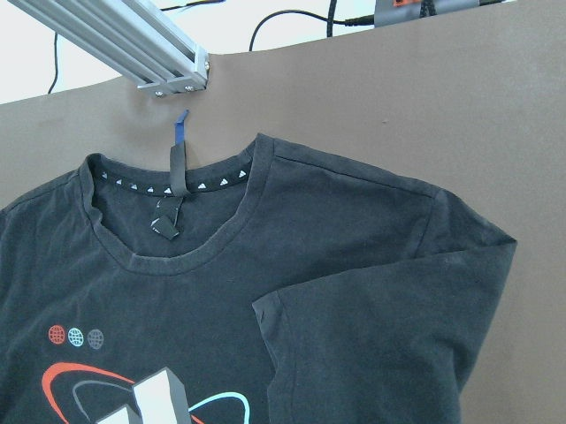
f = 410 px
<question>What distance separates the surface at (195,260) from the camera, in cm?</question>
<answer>~34.1 cm.</answer>
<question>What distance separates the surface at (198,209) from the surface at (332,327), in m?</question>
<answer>~0.153 m.</answer>
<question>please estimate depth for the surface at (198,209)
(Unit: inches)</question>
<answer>~13.8 in.</answer>
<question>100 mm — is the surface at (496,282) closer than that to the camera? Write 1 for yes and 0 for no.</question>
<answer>0</answer>
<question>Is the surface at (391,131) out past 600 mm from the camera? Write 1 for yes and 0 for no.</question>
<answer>0</answer>
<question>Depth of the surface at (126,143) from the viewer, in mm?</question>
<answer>~401 mm.</answer>
